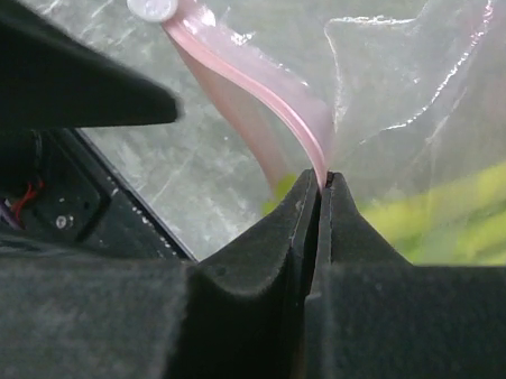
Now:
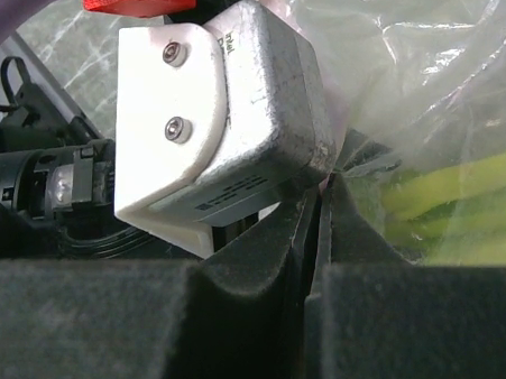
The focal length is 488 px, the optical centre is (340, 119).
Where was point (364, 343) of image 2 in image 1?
on the gripper
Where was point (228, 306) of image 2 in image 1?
on the gripper
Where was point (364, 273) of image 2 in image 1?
on the gripper
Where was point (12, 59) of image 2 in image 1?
out of view
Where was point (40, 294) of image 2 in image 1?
on the gripper
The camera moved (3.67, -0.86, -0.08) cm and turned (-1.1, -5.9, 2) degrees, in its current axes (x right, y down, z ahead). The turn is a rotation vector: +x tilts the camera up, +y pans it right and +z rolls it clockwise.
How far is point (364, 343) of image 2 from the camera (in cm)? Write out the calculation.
Same point in image 1: it moves with the camera, so can't triangulate
Depth by eye: about 3.0 cm
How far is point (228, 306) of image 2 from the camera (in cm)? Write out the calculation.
Same point in image 1: it moves with the camera, so can't triangulate
Depth by eye: about 4.4 cm
